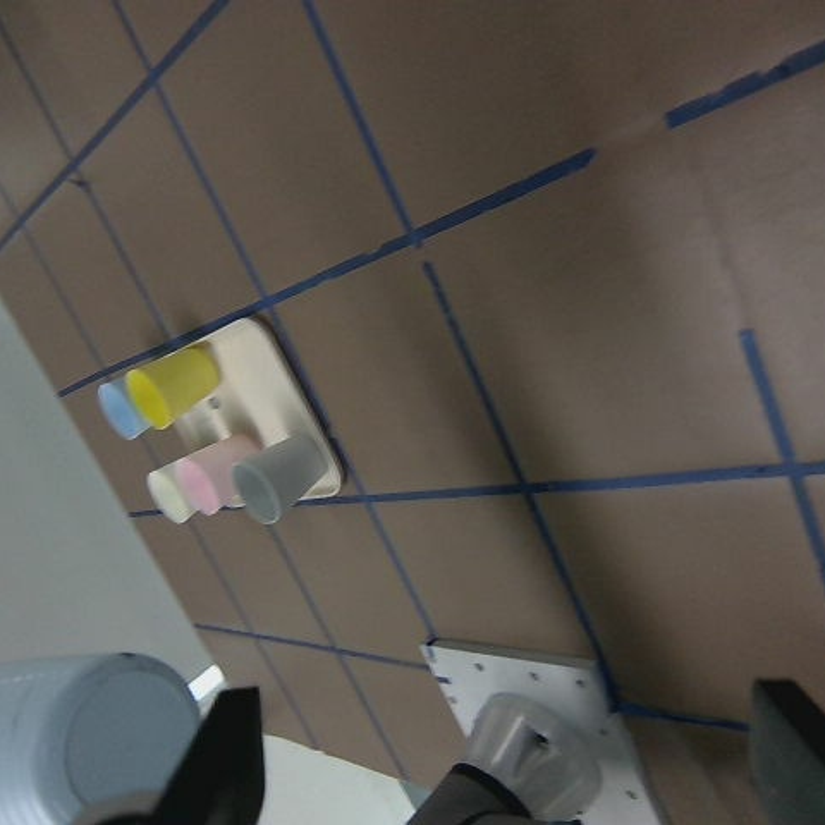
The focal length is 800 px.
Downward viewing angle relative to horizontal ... 37°
